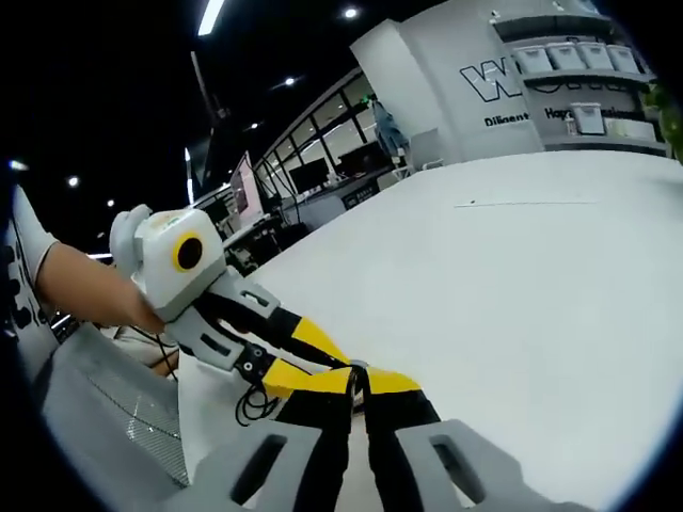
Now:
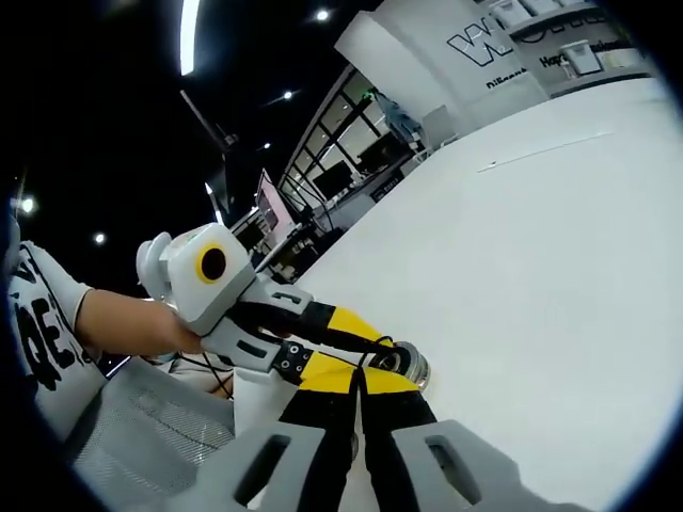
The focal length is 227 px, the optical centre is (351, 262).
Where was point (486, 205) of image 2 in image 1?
[456, 242]
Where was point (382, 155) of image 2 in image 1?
[363, 162]
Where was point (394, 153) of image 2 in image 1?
[375, 162]
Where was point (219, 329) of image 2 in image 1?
[184, 317]
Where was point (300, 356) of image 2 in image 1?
[263, 361]
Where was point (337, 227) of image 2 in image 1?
[302, 223]
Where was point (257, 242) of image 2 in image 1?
[221, 220]
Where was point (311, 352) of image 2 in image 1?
[273, 358]
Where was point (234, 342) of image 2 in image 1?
[197, 335]
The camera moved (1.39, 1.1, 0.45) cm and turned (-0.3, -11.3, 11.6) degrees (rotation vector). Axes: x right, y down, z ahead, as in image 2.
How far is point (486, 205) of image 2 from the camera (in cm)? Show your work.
In image 1: (456, 242)
Lens distortion: too large to triangulate
Estimated depth ~ 25.1 cm
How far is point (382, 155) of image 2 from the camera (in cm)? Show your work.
In image 1: (363, 162)
Lens distortion: too large to triangulate
Estimated depth ~ 232.6 cm
